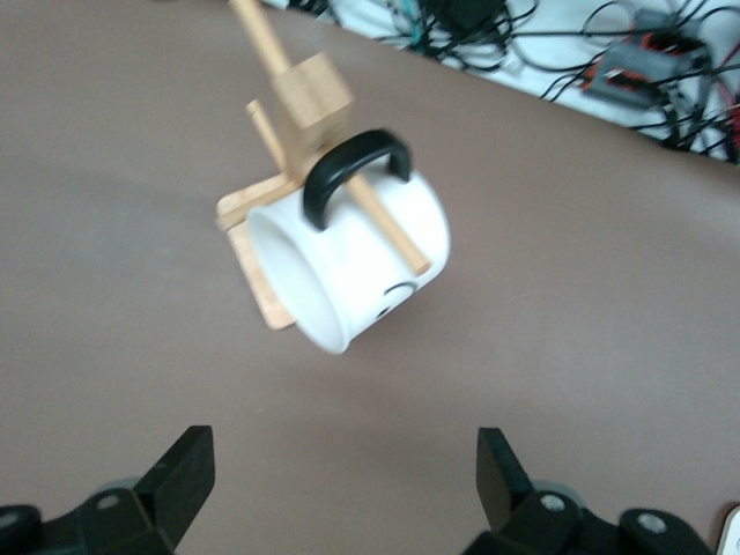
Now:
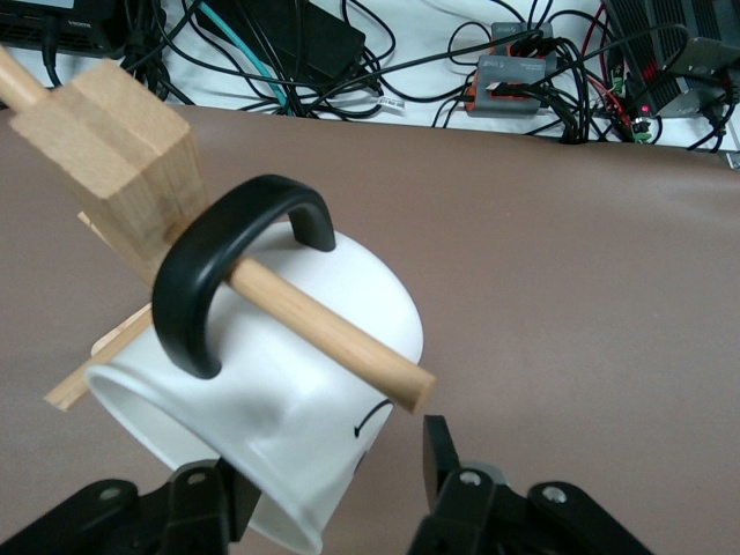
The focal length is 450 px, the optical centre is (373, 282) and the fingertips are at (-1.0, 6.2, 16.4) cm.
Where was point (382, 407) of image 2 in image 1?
[404, 286]
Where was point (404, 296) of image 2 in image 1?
[443, 223]
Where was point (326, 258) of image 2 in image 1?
[401, 185]
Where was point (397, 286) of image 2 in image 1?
[441, 215]
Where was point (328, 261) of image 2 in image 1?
[401, 187]
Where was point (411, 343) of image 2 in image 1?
[436, 256]
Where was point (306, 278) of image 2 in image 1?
[385, 193]
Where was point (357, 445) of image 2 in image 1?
[383, 300]
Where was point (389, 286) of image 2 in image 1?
[435, 214]
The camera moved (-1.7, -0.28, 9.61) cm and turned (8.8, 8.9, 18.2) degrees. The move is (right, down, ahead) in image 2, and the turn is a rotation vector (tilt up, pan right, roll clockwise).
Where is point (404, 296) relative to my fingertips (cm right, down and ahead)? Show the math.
In image 1: (443, 223)
Lens distortion: small
With the camera's turn undone = (443, 223) rotated by (-8.8, -8.9, -18.2) degrees = (363, 284)
Shift in x = 363 - 404 = -41 px
Pixels from centre = 363 - 373 = -10 px
Depth = (focal length * move right - pixels from centre * move ahead) / shift = (450 * (-1.7) - (-10) * 9.61) / (-41) = (-765 - (-96.1)) / (-41) = -668.9 / (-41) = 16.3 cm
Right of the camera = (x - centre x) * depth / focal length = (404 - 373) * 16.3 / 450 = 1.1 cm
Down from the camera = (y - centre y) * depth / focal length = (296 - 282) * 16.3 / 450 = 0.5 cm
Offset = (right, down, depth) - fingertips = (1.1, 0.5, 16.3) - (-1.0, 6.2, 16.4) = (2.1, -5.7, -0.1) cm
Between the fingers? no
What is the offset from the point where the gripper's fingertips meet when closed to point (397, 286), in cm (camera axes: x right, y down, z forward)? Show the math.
In image 1: (441, 215)
Lens distortion: small
With the camera's turn undone = (441, 215) rotated by (-8.8, -8.9, -18.2) degrees = (358, 277)
Shift in x = 358 - 397 = -39 px
Pixels from centre = 358 - 373 = -15 px
Depth = (focal length * move right - pixels from centre * move ahead) / shift = (450 * (-1.7) - (-15) * 9.61) / (-39) = (-765 - (-144.15)) / (-39) = -620.85 / (-39) = 15.9 cm
Right of the camera = (x - centre x) * depth / focal length = (397 - 373) * 15.9 / 450 = 0.8 cm
Down from the camera = (y - centre y) * depth / focal length = (286 - 282) * 15.9 / 450 = 0.1 cm
Offset = (right, down, depth) - fingertips = (0.8, 0.1, 15.9) - (-1.0, 6.2, 16.4) = (1.8, -6.1, -0.5) cm
Between the fingers? no
